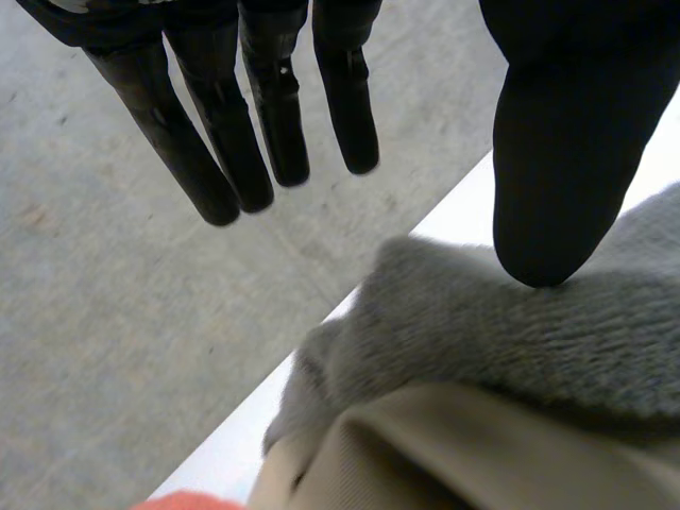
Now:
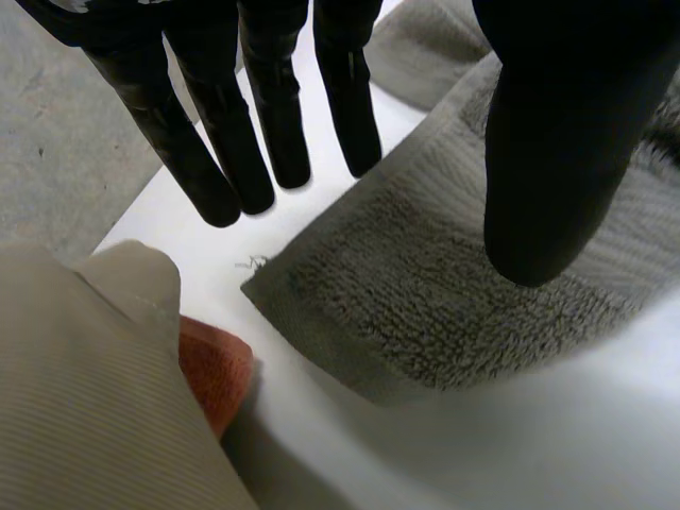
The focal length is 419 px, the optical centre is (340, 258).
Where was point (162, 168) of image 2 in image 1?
[281, 364]
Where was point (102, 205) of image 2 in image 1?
[238, 387]
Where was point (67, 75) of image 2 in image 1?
[237, 305]
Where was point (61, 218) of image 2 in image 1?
[211, 394]
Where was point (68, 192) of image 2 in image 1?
[219, 377]
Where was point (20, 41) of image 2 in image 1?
[217, 287]
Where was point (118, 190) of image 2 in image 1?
[250, 377]
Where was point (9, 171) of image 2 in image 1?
[190, 362]
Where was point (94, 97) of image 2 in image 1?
[249, 317]
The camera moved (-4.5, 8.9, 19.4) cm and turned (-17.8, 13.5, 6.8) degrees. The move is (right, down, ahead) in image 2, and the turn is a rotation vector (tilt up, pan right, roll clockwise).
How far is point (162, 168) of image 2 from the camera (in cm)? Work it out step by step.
Same point in image 1: (281, 364)
Lens distortion: small
Corrected for the turn = (281, 364) rotated by (17.8, -13.5, -6.8) degrees = (184, 246)
Parallax in y = 246 - 168 = 78 px
Pixels from centre = 246 - 258 = -12 px
Depth = (focal length × move down - pixels from centre × move ahead) / parallax = (419 × 8.9 - (-12) × 19.4) / 78 = (3729.1 - (-232.8)) / 78 = 3961.9 / 78 = 50.8 cm
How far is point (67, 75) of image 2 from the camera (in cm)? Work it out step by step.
Same point in image 1: (237, 305)
Lens distortion: small
Corrected for the turn = (237, 305) rotated by (17.8, -13.5, -6.8) degrees = (121, 191)
Parallax in y = 191 - 75 = 116 px
Pixels from centre = 191 - 258 = -67 px
Depth = (focal length × move down - pixels from centre × move ahead) / parallax = (419 × 8.9 - (-67) × 19.4) / 116 = (3729.1 - (-1299.8)) / 116 = 5028.9 / 116 = 43.4 cm
